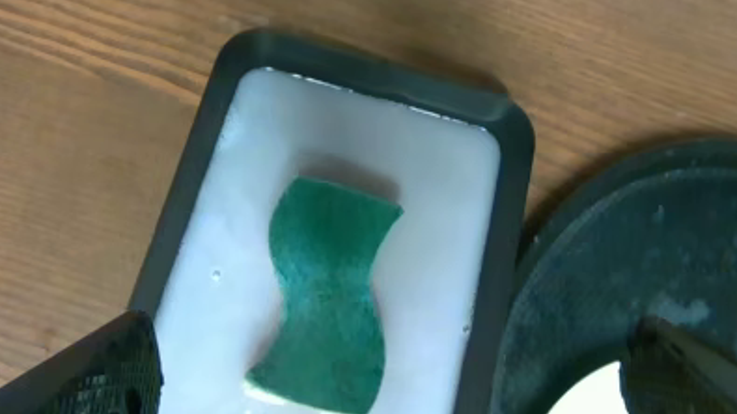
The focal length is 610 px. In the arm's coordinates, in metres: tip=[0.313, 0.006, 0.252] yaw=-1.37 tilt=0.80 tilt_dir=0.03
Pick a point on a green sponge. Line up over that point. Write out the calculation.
Green sponge: pixel (319, 370)
Where the gripper would land: (310, 337)
Gap right in the picture: about 0.006 m
Gap up in the picture: about -0.016 m
Picture right, in the arm's axes = (cos(yaw), sin(yaw)) = (cos(-1.37), sin(-1.37)) = (0.199, -0.980)
Picture up, in the arm's axes = (-sin(yaw), cos(yaw)) = (0.980, 0.199)
Move = gap right * picture right + gap up * picture up = 0.006 * (0.199, -0.980) + (-0.016) * (0.980, 0.199) = (-0.014, -0.009) m
New position = tip + move = (0.313, 0.006) + (-0.014, -0.009) = (0.299, -0.003) m
Length of the move = sqrt((-0.014)^2 + (-0.009)^2) = 0.017 m
Lined up before moving (within 0.02 m)? 0.017 < 0.02, so yes
